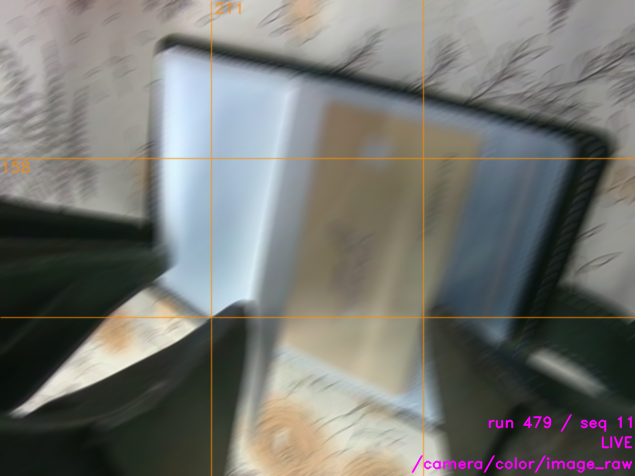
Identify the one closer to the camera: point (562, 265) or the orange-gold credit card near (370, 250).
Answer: point (562, 265)
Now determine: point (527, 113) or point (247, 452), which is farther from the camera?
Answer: point (247, 452)
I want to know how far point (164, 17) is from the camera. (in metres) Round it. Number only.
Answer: 0.19
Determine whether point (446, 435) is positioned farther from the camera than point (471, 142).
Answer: No.
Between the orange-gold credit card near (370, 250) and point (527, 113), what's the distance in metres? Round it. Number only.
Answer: 0.06
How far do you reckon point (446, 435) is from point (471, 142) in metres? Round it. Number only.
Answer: 0.08
